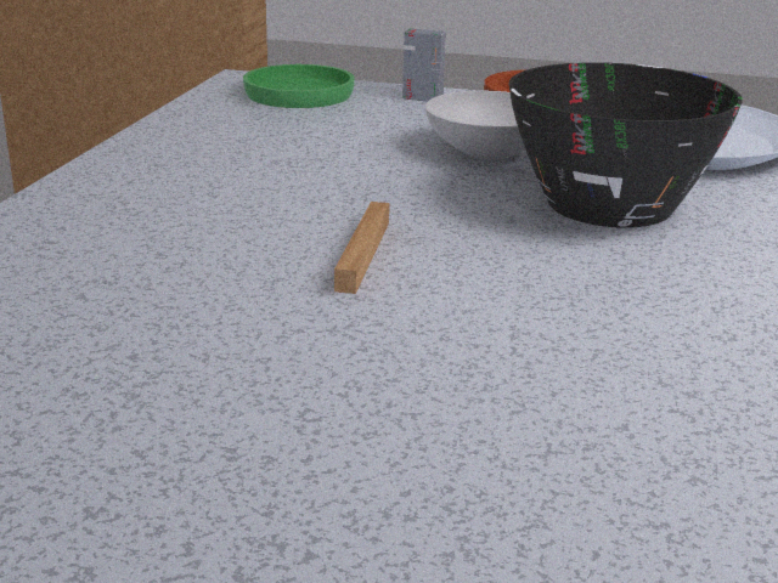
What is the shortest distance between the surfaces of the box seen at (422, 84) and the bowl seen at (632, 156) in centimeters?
approx. 19.8 centimeters
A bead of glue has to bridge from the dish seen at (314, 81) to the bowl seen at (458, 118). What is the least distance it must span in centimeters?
approx. 12.6 centimeters
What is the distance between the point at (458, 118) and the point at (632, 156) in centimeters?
approx. 23.2 centimeters
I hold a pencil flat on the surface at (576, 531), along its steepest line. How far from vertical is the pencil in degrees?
approx. 90 deg
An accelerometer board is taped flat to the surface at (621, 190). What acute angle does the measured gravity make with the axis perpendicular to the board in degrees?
approx. 65 deg
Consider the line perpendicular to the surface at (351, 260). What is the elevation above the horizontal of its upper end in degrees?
approx. 89 deg
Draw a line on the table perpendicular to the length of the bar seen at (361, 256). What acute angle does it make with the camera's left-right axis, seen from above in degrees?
approx. 9 deg
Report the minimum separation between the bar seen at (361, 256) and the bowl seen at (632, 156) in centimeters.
approx. 9.7 centimeters
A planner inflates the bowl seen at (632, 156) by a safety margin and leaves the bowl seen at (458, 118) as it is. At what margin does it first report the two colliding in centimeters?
approx. 2.1 centimeters
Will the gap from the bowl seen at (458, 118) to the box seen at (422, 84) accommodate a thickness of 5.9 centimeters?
yes
